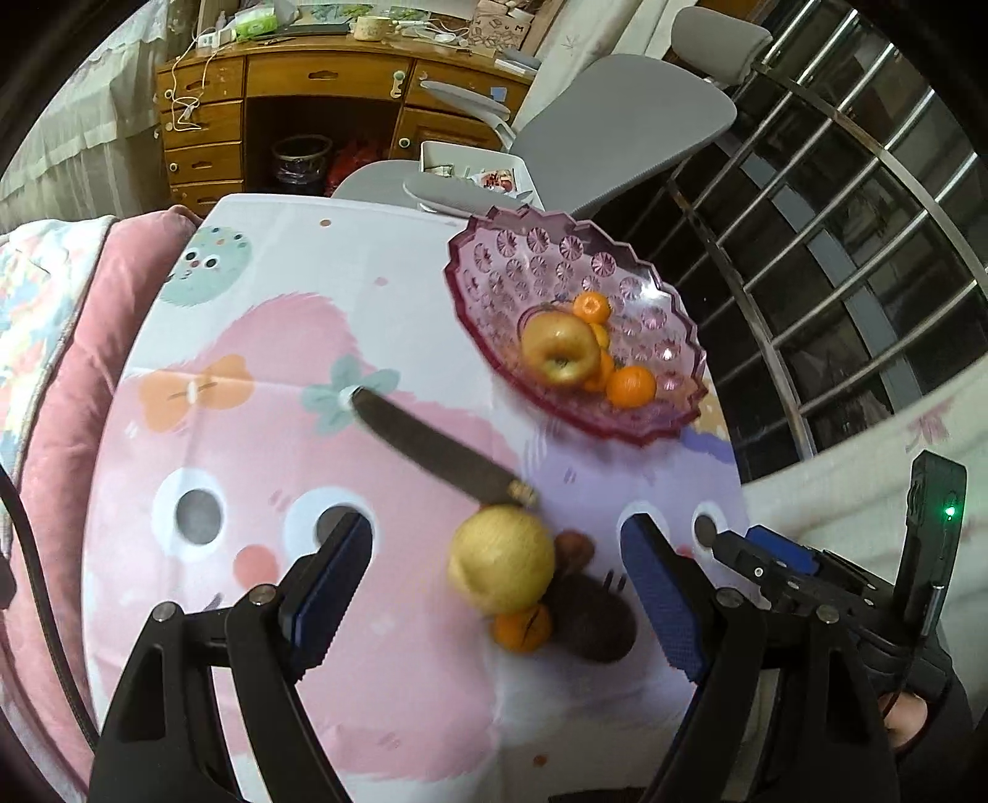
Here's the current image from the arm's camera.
**Question:** What's the minimum gripper opening that fits around the apple at <560, 349>?
1. 12.8 cm
2. 3.0 cm
3. 1.5 cm
4. 6.2 cm
**Answer:** 4.

**Question:** If I drew a straight line from the small orange at <633, 386> to the apple at <560, 349>, how long would it be?
1. 4.2 cm
2. 7.6 cm
**Answer:** 2.

**Question:** Depth estimate for the apple at <560, 349>, please.
1. 42.0 cm
2. 28.2 cm
3. 93.0 cm
4. 62.5 cm
**Answer:** 2.

**Question:** What is the depth value of the small orange at <633, 386>?
1. 17.2 cm
2. 30.7 cm
**Answer:** 2.

